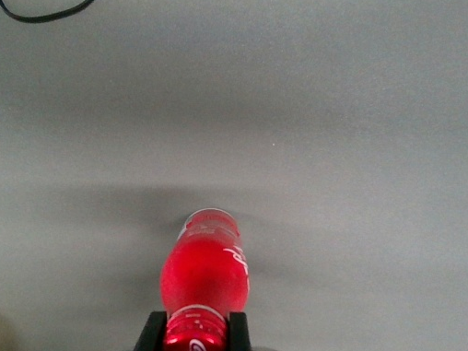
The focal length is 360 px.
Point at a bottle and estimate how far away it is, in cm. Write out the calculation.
Position in the image: (204, 279)
Edges: (163, 302), (245, 302)
Span in the image = 245 − 163 = 82 px
Actual span ≈ 4.2 cm
Depth = focal length × actual span / span in the image = 360 × 4.2 / 82 = 18.4 cm
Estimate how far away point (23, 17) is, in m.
0.279
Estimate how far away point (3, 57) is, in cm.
28.4
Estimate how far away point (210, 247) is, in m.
0.190
